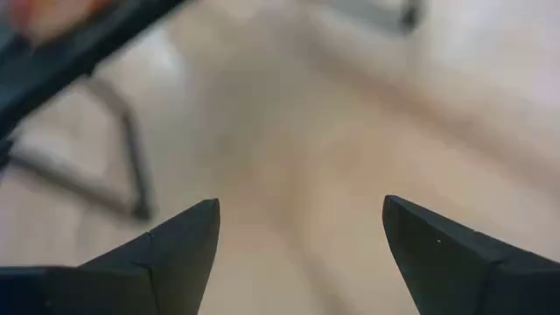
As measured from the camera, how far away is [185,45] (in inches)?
18.91

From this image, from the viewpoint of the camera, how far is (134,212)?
0.282 metres

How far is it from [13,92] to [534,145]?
31.5 cm

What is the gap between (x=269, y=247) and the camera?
0.207m

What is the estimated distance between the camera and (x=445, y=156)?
200 millimetres

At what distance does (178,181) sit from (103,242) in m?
0.091

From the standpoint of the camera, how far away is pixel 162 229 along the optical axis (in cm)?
7.5

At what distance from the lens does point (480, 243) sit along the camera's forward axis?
2.62 inches

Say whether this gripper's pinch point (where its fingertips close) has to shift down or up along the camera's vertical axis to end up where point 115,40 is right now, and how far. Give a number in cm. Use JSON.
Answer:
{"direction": "up", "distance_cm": 8.5}

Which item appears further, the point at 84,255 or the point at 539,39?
the point at 84,255

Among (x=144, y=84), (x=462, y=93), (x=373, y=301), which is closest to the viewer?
(x=373, y=301)

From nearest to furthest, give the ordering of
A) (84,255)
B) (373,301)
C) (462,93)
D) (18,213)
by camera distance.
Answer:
(373,301), (462,93), (84,255), (18,213)

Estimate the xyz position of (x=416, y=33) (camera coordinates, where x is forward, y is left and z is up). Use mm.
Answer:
(286, -142, 128)

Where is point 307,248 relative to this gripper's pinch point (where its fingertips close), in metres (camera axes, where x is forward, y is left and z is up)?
(0.087, -0.010, -0.043)

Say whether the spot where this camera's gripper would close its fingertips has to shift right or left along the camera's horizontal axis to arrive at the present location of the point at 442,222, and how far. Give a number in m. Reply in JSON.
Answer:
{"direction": "right", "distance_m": 0.036}

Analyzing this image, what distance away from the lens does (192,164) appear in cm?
29.2

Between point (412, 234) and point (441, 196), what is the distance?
119mm

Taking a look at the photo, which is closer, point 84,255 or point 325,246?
point 325,246

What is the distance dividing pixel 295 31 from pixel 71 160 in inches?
13.96

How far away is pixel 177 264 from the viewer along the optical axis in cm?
6.9

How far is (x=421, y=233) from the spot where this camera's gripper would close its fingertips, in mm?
42

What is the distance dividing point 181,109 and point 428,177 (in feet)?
0.960

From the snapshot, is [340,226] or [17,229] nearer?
[340,226]

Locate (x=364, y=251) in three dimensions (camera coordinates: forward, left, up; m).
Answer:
(0.182, -0.056, -0.059)

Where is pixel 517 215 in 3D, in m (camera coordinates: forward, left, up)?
(0.163, -0.139, -0.033)

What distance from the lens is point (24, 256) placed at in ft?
0.997

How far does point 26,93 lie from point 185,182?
147mm
